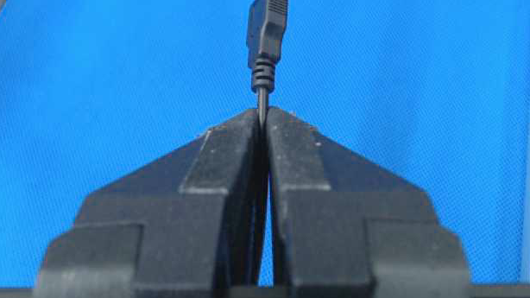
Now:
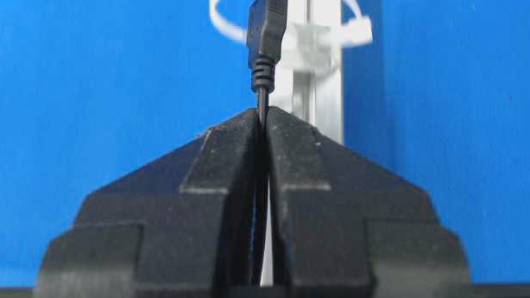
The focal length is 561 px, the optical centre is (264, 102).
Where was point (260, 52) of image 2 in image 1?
moved
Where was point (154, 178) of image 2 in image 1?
on the gripper
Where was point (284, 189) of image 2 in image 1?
on the gripper
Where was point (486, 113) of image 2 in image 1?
out of view
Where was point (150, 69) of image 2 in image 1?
hidden
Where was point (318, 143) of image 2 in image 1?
on the gripper
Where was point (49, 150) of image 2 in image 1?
out of view
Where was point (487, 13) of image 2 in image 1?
out of view
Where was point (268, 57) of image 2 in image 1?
moved
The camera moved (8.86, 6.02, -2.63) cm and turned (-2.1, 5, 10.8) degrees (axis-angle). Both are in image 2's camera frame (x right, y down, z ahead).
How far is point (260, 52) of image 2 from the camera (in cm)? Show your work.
Same point in image 1: it moved, so can't triangulate
Depth ~ 14.1 cm
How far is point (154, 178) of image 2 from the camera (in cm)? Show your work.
Same point in image 1: it moves with the camera, so can't triangulate
Depth ~ 9.9 cm
